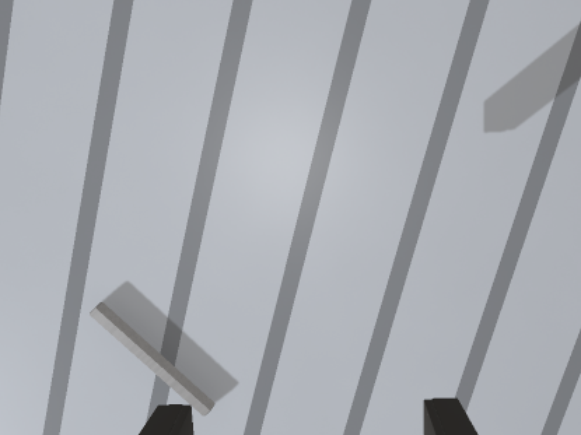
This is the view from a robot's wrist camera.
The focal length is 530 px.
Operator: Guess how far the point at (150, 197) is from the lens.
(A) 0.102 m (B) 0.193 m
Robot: B
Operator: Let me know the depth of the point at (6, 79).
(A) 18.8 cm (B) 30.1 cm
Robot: A
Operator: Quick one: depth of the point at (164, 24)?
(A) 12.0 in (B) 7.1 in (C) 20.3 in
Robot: B
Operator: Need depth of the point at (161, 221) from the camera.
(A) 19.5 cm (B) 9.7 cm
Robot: A
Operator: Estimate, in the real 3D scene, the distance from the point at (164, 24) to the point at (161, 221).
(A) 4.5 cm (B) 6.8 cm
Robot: B
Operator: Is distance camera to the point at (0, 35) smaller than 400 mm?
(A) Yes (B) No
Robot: A
